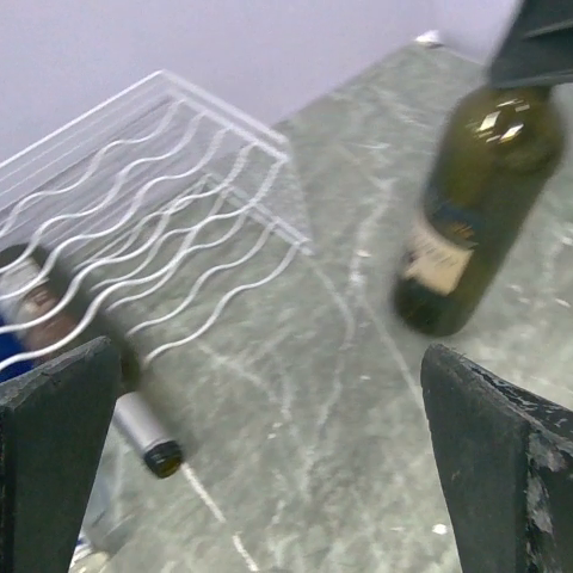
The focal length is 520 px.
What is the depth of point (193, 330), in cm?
50.4
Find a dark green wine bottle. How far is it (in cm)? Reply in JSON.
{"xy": [504, 137], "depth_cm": 28.2}
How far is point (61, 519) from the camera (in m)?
0.11
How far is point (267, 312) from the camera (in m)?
0.50
